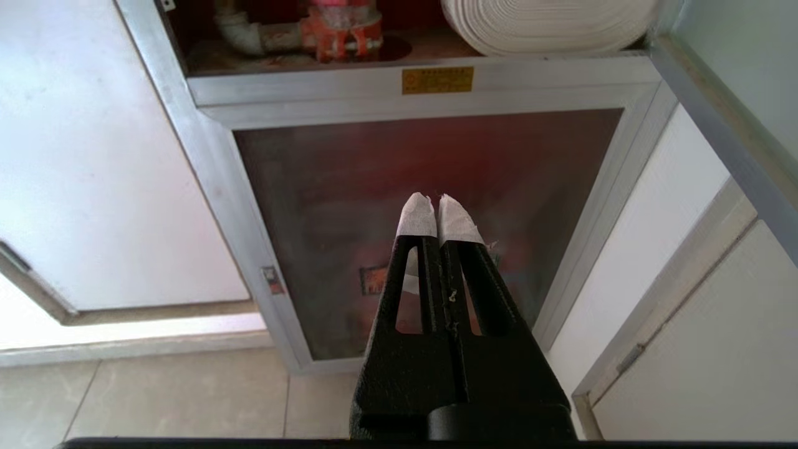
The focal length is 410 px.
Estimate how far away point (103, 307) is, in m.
1.16
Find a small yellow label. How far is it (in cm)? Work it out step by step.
Pixel: (441, 80)
Edges: (402, 82), (472, 79)
Size in the image = sqrt((472 - 402)^2 + (82 - 79)^2) = 70 px
Actual size: about 9.0 cm
Distance = focal length * actual size / size in the image = 410 * 9.0 / 70 = 52.7 cm
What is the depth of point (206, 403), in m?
1.18
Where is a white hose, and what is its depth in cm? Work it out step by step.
Pixel: (505, 27)
Edges: (452, 27), (646, 27)
Size in the image = 646 - 452 = 194 px
Actual size: about 25.6 cm
Distance = focal length * actual size / size in the image = 410 * 25.6 / 194 = 54.1 cm
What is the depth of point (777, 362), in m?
0.49
